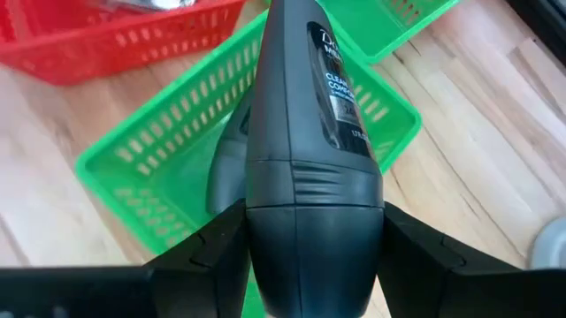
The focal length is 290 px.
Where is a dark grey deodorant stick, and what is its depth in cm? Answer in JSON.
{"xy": [311, 132], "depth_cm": 8.1}
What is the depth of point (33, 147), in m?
0.18
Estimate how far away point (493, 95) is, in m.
0.25
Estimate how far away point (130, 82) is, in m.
0.20
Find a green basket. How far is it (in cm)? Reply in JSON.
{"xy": [133, 168], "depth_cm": 16.2}
